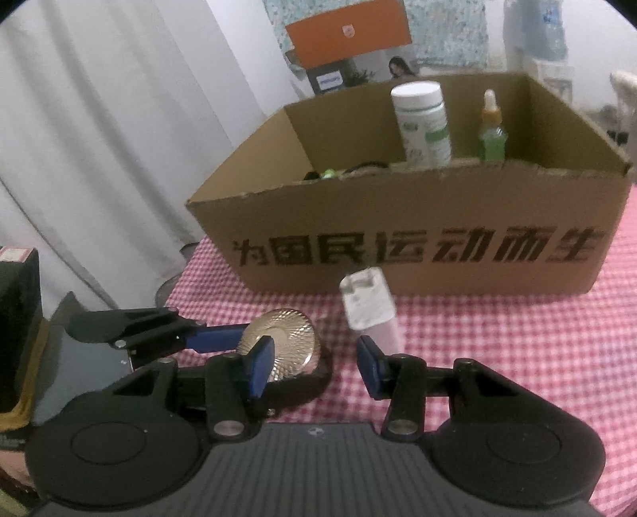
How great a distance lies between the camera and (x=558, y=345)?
149 mm

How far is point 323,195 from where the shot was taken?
6.71 inches

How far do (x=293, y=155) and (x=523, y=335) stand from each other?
324mm

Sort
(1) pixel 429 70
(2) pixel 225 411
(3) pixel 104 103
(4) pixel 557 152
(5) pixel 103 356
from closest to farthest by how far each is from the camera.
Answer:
(2) pixel 225 411 < (5) pixel 103 356 < (4) pixel 557 152 < (3) pixel 104 103 < (1) pixel 429 70

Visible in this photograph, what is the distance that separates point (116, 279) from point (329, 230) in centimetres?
113.2

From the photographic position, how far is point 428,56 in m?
1.292

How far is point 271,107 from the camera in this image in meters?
1.391

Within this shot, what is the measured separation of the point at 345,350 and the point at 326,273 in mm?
61

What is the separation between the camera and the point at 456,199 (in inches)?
5.65

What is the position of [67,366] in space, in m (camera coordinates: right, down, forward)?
(-0.130, 0.049, 0.110)

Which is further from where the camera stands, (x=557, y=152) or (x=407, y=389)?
(x=557, y=152)

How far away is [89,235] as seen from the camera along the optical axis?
0.878 m

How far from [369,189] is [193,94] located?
1.452 m

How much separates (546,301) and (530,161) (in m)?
0.203

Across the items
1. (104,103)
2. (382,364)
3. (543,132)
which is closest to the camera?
(382,364)

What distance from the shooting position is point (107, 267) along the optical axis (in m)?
0.951

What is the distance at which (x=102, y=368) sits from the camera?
12.5 cm

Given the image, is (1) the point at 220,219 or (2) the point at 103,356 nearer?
(2) the point at 103,356

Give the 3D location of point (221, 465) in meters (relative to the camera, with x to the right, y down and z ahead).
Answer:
(-0.018, 0.036, 0.045)

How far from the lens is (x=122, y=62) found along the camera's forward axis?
813 millimetres

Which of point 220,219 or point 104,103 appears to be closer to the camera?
point 220,219

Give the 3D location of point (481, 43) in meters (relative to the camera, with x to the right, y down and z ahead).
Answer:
(0.927, -1.287, 1.108)

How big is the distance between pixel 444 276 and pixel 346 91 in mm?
249
